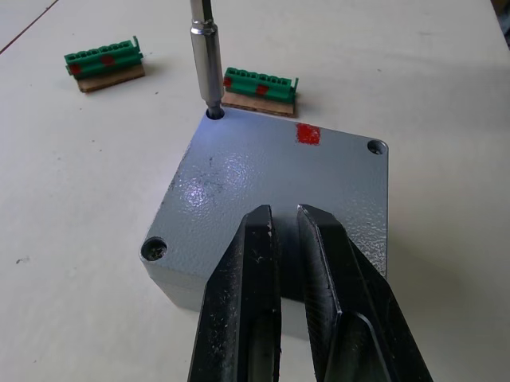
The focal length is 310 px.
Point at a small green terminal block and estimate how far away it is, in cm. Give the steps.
Position in the image: (252, 83)
Endpoints: (258, 96), (261, 74)
Size in the image = sqrt((261 - 258)**2 + (96 - 74)**2) = 22 px
Physical size ~ 1.5 cm
Distance = focal length * physical size / size in the image = 310 * 1.5 / 22 = 21.1 cm
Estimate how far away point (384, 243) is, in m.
0.10
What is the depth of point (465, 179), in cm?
19.0
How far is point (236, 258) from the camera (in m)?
0.07
